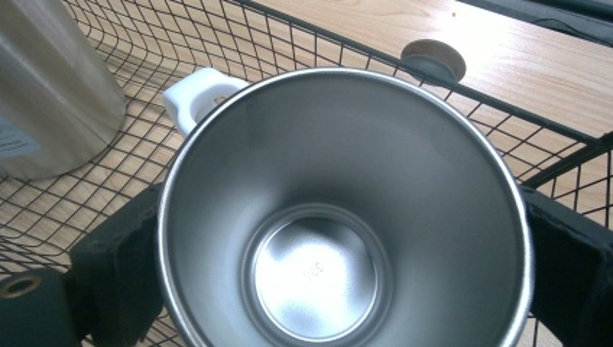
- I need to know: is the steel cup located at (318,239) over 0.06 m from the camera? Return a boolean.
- true
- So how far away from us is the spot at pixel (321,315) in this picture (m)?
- Estimated at 0.104 m.
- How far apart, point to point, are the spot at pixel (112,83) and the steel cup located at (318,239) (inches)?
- Estimated: 6.5 in.
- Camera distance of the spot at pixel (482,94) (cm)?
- 12.7 cm or so.
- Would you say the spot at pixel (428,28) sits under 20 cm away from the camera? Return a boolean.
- false
